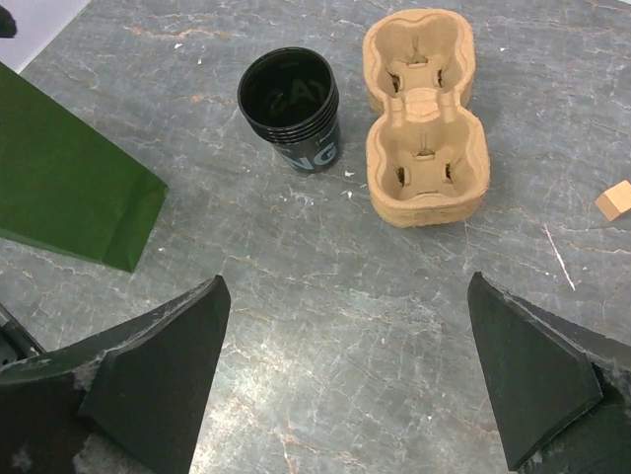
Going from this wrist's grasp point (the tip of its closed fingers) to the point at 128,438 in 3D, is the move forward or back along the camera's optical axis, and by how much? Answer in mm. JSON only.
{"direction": "back", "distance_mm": 62}

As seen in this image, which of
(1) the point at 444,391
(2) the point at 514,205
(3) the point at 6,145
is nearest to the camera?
(3) the point at 6,145

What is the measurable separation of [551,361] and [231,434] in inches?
15.33

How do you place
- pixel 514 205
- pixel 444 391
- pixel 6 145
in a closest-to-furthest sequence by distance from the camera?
1. pixel 6 145
2. pixel 444 391
3. pixel 514 205

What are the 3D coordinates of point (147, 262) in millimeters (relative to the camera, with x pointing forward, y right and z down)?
(495, -187, 28)

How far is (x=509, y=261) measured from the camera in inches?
15.80

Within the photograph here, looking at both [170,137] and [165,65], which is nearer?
[170,137]

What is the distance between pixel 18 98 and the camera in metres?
0.34

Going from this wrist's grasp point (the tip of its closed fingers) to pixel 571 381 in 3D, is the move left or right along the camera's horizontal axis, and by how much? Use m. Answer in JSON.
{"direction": "right", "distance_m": 0.037}

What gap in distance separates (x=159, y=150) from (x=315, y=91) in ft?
0.77

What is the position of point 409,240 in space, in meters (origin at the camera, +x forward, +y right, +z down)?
(0.431, 0.097, 0.004)

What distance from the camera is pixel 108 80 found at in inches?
23.60

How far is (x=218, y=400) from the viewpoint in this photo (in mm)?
427

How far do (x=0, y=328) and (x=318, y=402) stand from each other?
37.4 cm

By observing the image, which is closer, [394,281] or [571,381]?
[571,381]

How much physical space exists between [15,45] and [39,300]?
0.42 meters

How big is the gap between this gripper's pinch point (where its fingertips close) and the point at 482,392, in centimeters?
29.0

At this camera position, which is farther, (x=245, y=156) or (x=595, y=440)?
(x=245, y=156)

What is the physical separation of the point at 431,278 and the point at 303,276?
0.13 m

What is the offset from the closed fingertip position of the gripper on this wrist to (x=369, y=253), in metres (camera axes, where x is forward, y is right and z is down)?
(0.289, 0.045, 0.000)

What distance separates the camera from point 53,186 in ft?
1.24

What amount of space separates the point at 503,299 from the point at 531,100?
1.372 feet

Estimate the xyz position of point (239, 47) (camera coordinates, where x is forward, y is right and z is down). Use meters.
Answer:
(0.566, -0.099, -0.247)

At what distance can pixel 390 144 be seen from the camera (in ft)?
1.33

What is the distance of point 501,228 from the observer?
0.41 meters

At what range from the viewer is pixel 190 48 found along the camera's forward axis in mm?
585

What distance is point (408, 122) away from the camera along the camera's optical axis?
389 millimetres
